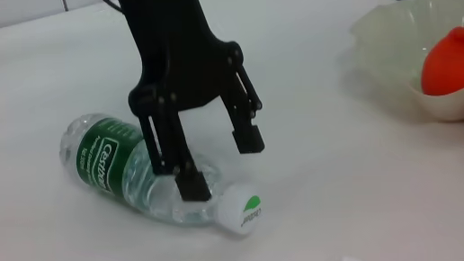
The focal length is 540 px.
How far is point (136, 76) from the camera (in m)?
0.663
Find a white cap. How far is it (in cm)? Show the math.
Pixel: (238, 210)
Edge pixels: (232, 232), (247, 183)
Size in the image = sqrt((247 - 232)^2 + (232 - 183)^2) = 51 px
True size ≈ 3.5 cm
Depth = focal length * true size / size in the image = 540 * 3.5 / 51 = 37.1 cm
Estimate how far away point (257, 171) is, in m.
0.461
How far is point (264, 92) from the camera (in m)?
0.582
